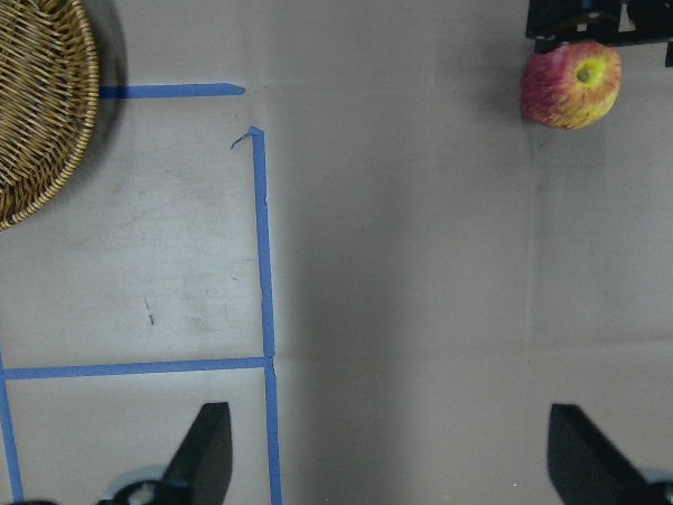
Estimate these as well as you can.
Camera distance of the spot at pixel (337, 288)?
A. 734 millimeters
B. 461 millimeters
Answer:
B
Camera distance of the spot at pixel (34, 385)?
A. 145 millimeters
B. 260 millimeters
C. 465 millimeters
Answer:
C
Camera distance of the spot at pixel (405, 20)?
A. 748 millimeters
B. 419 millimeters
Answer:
B
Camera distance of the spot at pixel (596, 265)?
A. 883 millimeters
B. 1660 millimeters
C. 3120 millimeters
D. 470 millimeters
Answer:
D
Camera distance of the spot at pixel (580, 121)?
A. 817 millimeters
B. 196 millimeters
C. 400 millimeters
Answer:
C
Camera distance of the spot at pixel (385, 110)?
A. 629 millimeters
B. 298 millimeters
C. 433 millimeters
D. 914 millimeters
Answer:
C
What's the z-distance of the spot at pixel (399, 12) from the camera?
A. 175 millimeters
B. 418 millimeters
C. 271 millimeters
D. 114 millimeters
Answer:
B
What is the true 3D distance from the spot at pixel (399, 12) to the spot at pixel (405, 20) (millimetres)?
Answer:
8 millimeters
